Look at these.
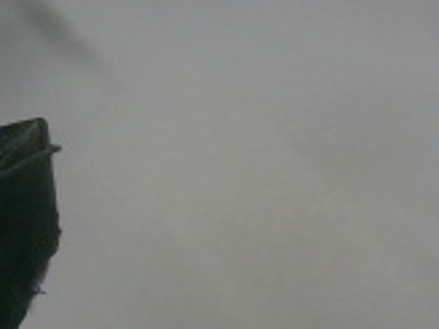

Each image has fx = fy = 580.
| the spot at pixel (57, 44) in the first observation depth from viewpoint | 37.4 centimetres |
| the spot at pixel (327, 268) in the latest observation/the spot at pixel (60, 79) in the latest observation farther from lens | the spot at pixel (60, 79) in the latest observation |
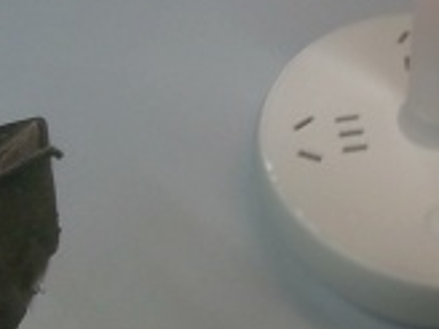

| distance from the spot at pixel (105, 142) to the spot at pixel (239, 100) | 5.6 centimetres |
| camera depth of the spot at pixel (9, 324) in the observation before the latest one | 8.0 centimetres |
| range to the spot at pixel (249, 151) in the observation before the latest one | 29.4 centimetres |
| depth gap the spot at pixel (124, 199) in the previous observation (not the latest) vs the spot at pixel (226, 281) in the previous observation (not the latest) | 3.6 centimetres |
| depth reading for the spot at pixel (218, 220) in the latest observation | 20.7 centimetres |
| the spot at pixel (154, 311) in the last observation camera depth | 19.0 centimetres |
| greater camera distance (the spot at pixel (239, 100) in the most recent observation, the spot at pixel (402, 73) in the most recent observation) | the spot at pixel (239, 100) in the most recent observation |
